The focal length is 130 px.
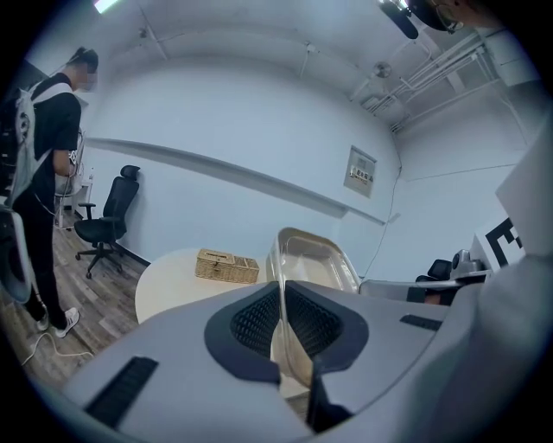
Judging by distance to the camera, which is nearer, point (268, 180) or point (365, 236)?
point (268, 180)

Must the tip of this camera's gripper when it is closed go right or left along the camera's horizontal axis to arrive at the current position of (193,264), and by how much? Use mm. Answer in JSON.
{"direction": "left", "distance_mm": 438}

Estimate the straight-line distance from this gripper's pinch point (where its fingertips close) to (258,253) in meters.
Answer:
1.33

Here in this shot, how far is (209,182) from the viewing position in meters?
1.24

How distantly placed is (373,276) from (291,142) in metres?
2.00

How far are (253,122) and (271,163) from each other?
0.49 m

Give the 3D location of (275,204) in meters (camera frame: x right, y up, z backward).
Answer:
(-0.019, 0.163, -1.369)

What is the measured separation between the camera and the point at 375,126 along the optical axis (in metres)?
1.35

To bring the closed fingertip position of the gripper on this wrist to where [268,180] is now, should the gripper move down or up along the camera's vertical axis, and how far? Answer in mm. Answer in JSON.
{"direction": "up", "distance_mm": 469}

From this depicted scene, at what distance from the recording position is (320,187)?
129.2 cm

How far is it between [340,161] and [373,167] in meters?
0.56

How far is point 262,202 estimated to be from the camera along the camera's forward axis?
1.35 metres

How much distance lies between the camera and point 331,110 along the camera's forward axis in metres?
1.24

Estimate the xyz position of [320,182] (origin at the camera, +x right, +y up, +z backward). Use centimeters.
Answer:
(45.8, 39.5, -129.0)

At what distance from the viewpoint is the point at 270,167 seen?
1.20m

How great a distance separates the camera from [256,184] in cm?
131.9

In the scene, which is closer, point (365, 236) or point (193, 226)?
point (193, 226)

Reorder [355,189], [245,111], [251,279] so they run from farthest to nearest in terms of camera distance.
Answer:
[355,189]
[245,111]
[251,279]

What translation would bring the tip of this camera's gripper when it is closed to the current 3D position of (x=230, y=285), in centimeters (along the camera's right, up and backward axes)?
(-22.1, -24.3, -43.0)

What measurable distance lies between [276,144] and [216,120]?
67.3cm

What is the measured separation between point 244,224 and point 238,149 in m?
0.75

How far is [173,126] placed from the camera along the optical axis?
992 mm

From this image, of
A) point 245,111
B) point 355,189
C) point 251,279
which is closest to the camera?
point 251,279

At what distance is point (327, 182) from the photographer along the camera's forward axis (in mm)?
1304

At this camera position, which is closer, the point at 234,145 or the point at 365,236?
the point at 234,145

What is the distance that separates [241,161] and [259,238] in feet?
2.62

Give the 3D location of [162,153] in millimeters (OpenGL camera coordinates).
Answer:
(-1297, 757, -1104)
